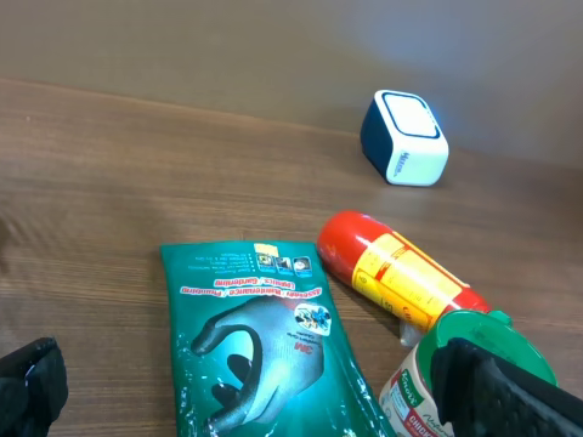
Operator: What is the distance that the fingertips are from the glove packet at column 266, row 340 in centimetres?
Robot: 18.2cm
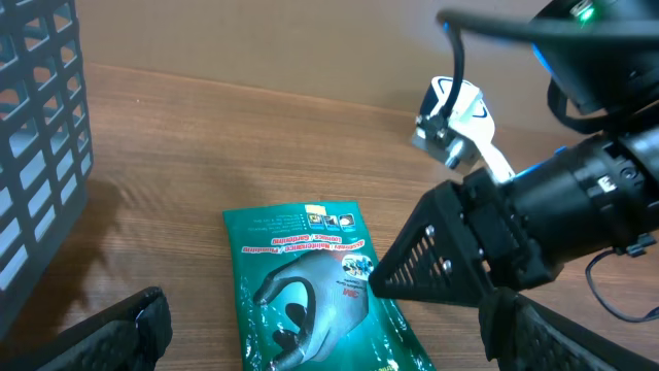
Operator: What is the distance that the fingertips are from the package at column 308, row 278 in centimetres?
Robot: 18.3cm
